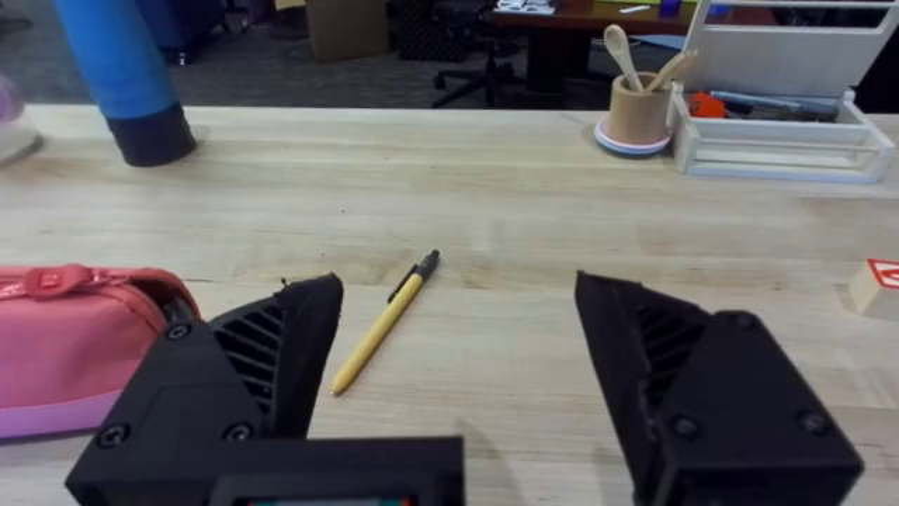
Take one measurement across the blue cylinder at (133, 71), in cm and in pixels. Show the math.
Real span ≈ 7.3 cm
Edges: (90, 90), (162, 60)
Span in the image = √((162 - 90)² + (90 - 60)²) = 78 px
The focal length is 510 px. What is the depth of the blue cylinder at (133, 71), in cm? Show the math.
Depth = focal length × real span / span in the image = 510 × 7.3 / 78 = 47.7 cm
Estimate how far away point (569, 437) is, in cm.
30.5
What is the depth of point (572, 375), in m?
0.337
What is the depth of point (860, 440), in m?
0.300
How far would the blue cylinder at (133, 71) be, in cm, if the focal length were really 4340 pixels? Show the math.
Depth = focal length × real span / span in the image = 4340 × 7.3 / 78 = 406.2 cm
